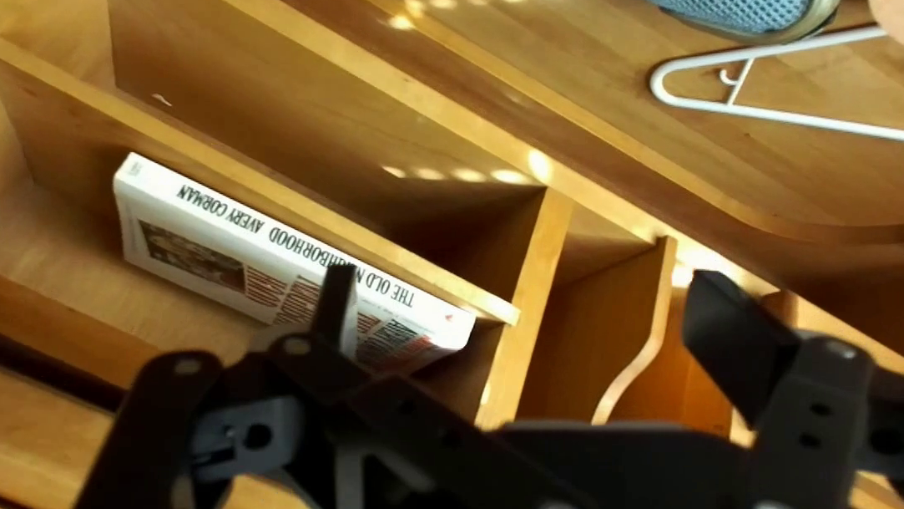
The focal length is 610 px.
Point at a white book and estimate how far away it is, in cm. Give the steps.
Location: (199, 205)
Edge pixels: (114, 199), (450, 355)
Span in the image = √((450 - 114)² + (355 - 199)²) = 370 px
True span ≈ 17.7 cm
Depth = focal length · true span / span in the image = 610 · 17.7 / 370 = 29.2 cm
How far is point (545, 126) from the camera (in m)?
0.51
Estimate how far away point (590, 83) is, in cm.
47.7
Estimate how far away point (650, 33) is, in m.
0.42
